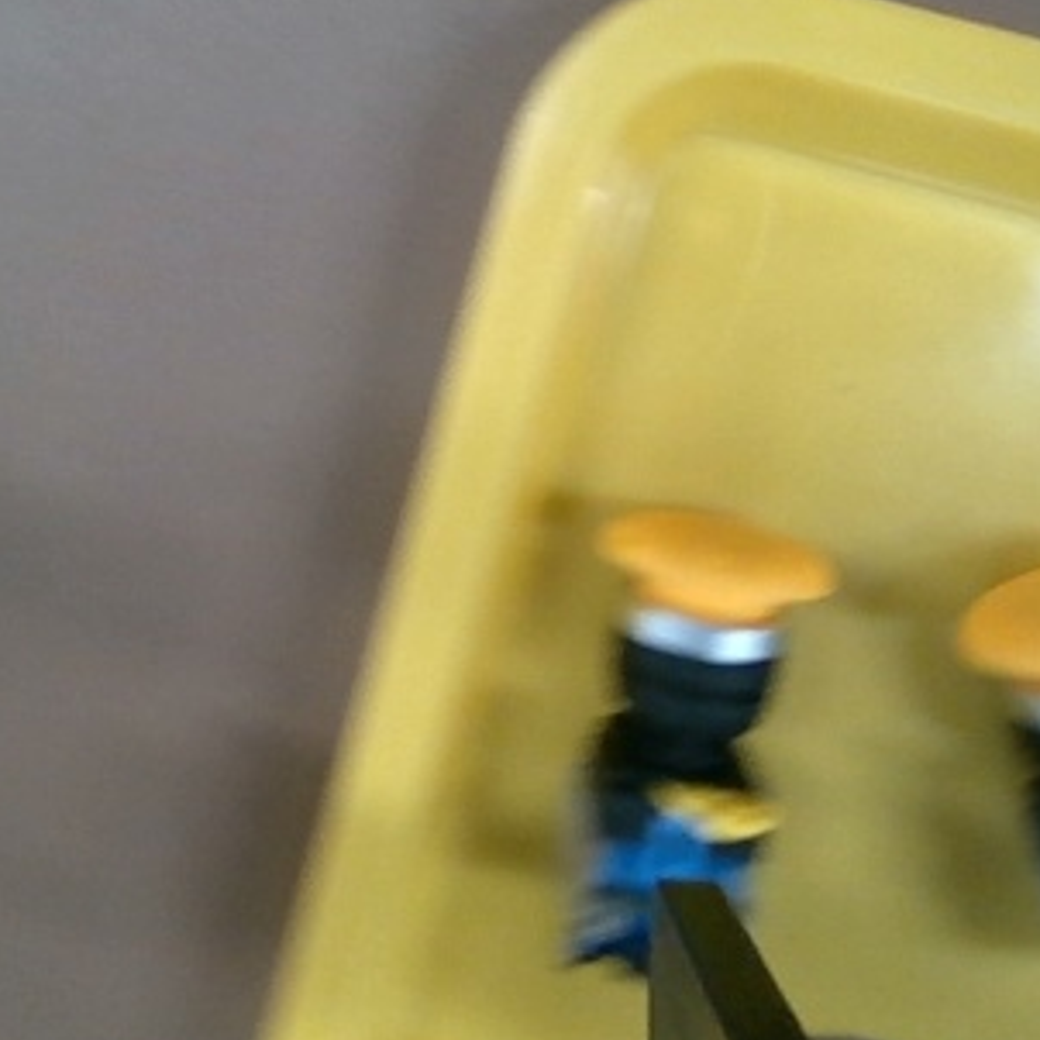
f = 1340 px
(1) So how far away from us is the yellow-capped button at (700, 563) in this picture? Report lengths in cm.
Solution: 22.5 centimeters
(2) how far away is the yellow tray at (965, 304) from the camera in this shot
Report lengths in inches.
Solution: 9.5 inches
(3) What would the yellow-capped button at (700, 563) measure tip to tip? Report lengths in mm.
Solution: 38 millimeters
